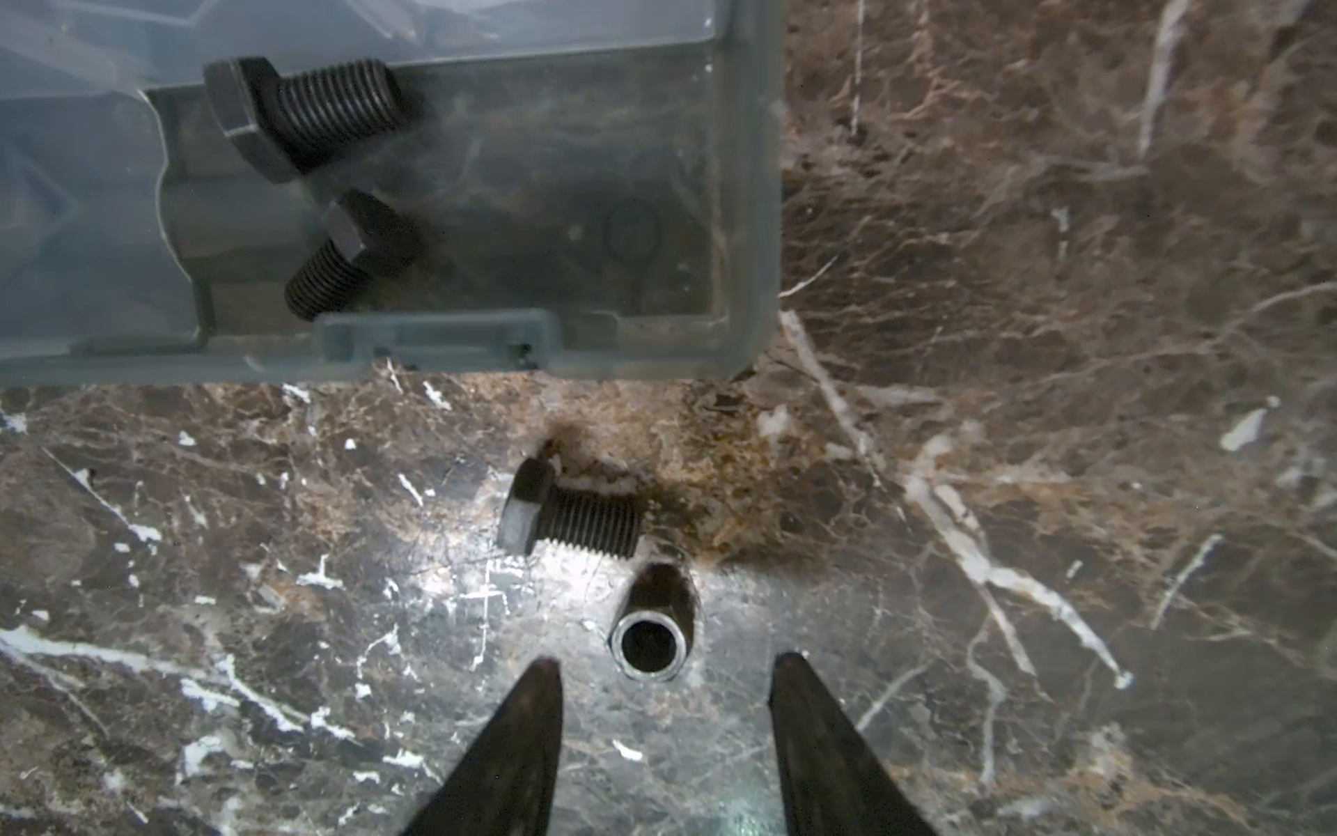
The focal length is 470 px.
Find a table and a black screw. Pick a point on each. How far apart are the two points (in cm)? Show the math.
Table: at (1084, 506), depth: about 12.1 cm
Black screw: at (572, 517), depth: about 12.0 cm
Offset in the image plane: about 13.2 cm
Depth offset = 12.1 - 12.0 = 0.1 cm
Total distance = sqrt(offset in the image plane^2 + depth offset^2) = sqrt(13.2^2 + 0.1^2) = 13.2 cm
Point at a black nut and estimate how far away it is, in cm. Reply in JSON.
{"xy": [652, 632], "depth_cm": 12.9}
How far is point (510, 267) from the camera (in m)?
0.12
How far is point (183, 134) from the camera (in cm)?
12.1
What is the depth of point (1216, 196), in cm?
10.7
